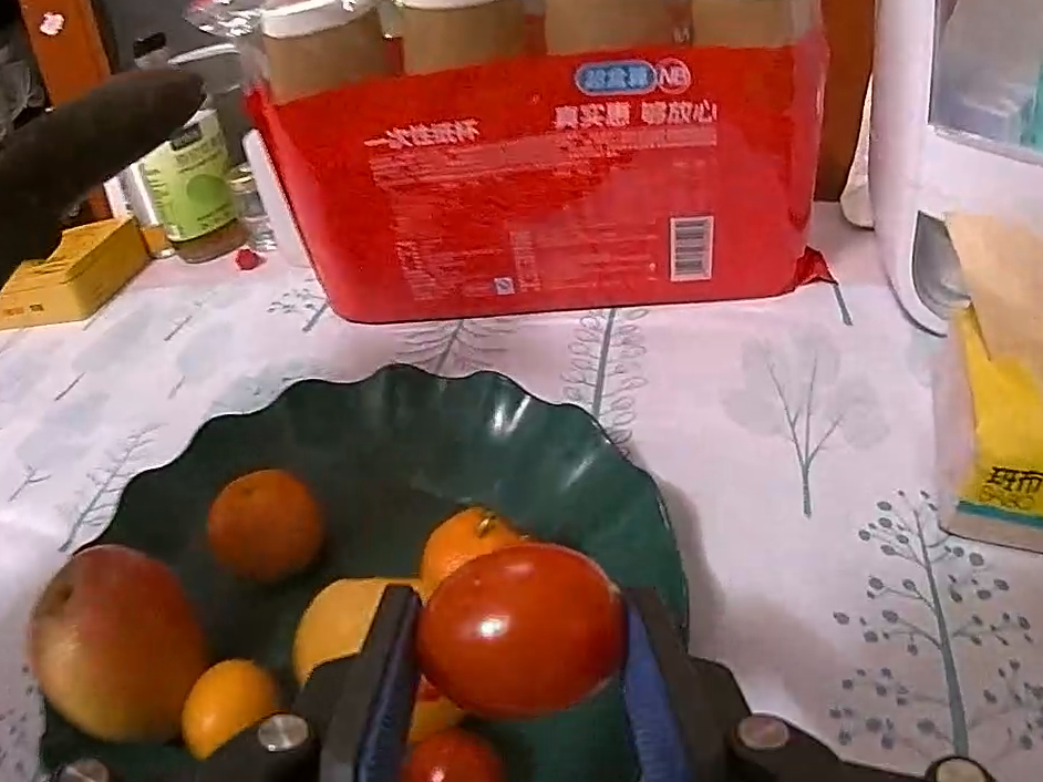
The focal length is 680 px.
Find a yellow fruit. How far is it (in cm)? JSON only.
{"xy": [237, 691], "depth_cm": 18.5}
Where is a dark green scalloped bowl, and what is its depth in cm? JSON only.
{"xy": [403, 446], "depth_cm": 29.3}
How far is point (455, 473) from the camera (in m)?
0.28
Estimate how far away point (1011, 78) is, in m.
0.28
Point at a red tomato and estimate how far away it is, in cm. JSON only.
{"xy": [519, 631], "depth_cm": 9.8}
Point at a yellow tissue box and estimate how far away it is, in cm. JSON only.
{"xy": [64, 286], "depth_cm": 46.6}
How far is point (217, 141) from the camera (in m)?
0.48
